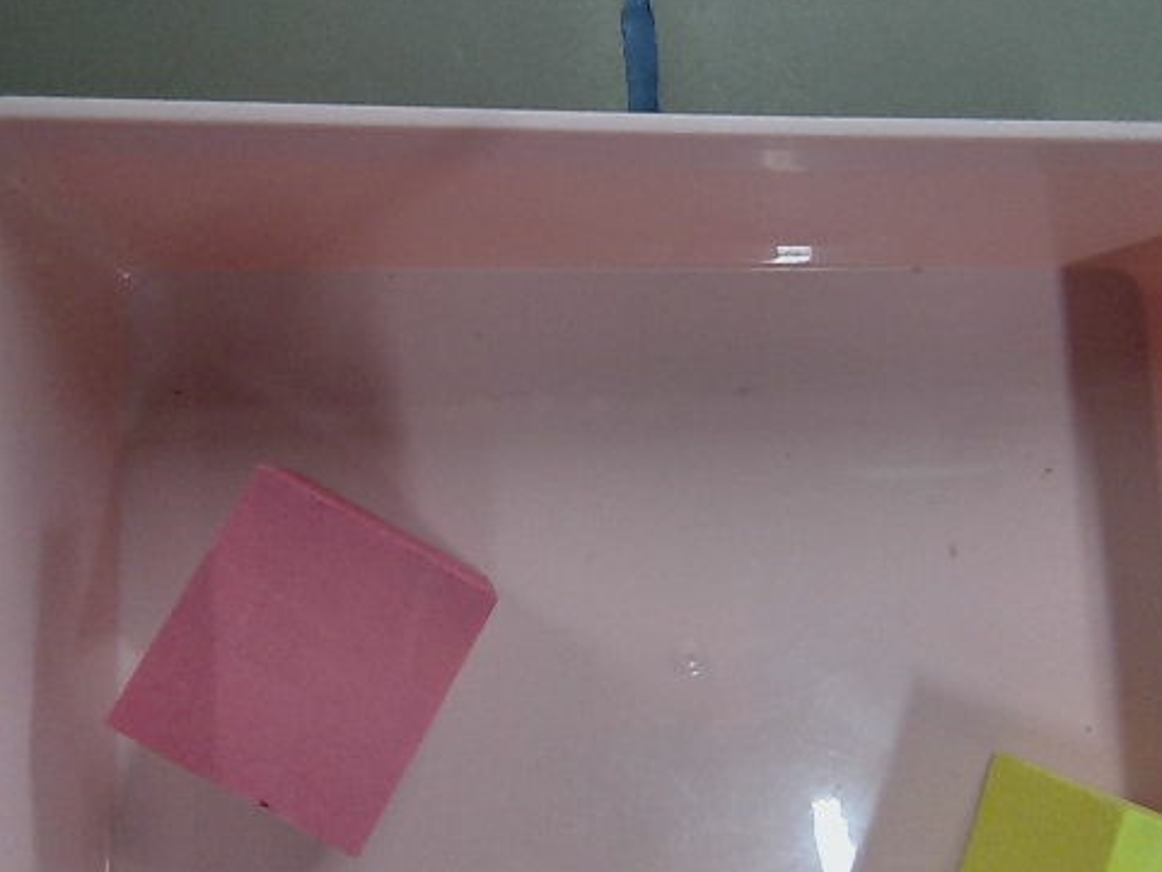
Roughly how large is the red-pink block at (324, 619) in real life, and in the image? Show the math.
Actual size: about 6.4 cm
Edges: (233, 790), (378, 520)
Size in pixels = sqrt((378 - 233)^2 + (790 - 520)^2) = 306 px
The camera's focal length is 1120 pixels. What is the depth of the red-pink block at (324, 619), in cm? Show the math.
Depth = focal length * actual size / size in pixels = 1120 * 6.4 / 306 = 23.4 cm
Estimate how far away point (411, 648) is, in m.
0.247
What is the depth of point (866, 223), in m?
0.296
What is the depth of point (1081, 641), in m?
0.335
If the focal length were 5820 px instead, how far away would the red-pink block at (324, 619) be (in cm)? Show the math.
Depth = focal length * actual size / size in pixels = 5820 * 6.4 / 306 = 121.7 cm
